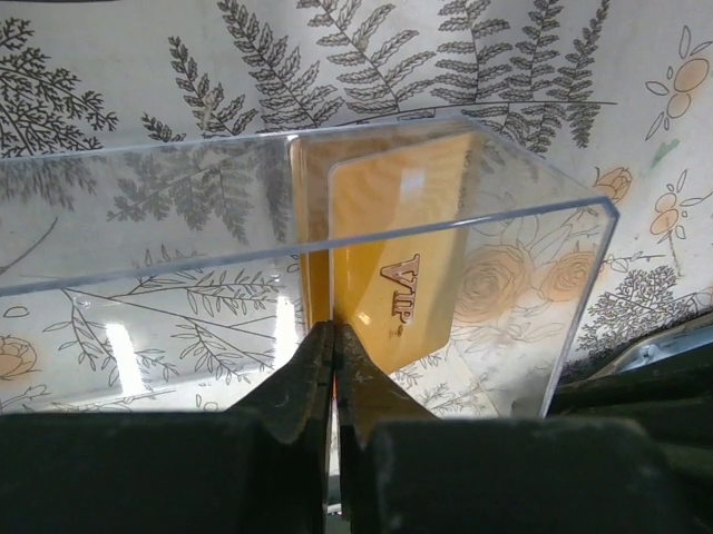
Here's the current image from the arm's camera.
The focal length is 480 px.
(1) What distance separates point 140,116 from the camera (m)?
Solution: Approx. 0.123 m
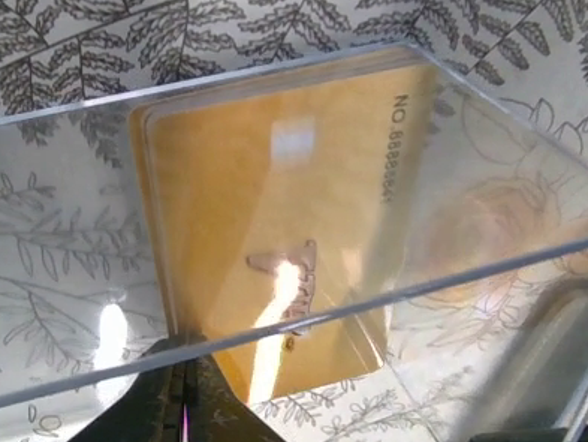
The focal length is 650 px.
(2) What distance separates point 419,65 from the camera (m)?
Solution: Approx. 0.133 m
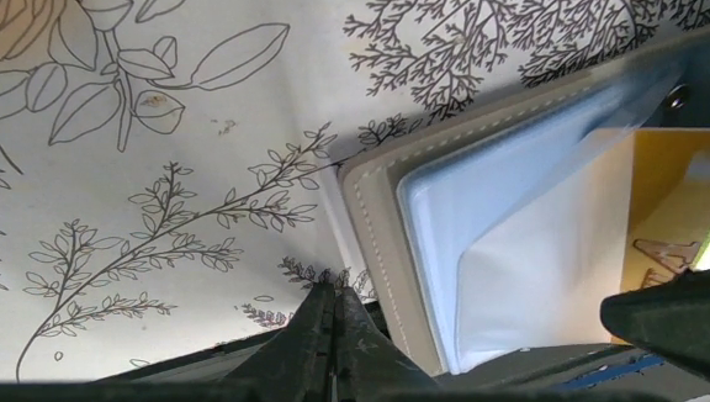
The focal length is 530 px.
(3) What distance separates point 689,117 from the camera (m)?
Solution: Approx. 0.128 m
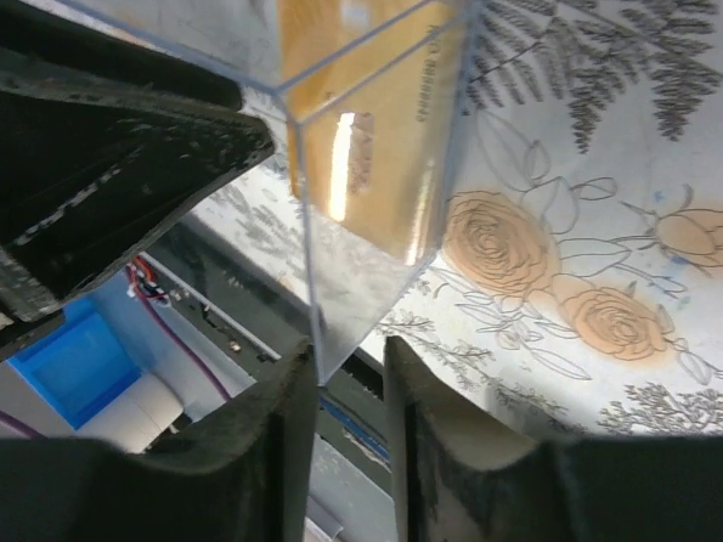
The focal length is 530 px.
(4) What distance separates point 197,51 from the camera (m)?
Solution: Approx. 0.197 m
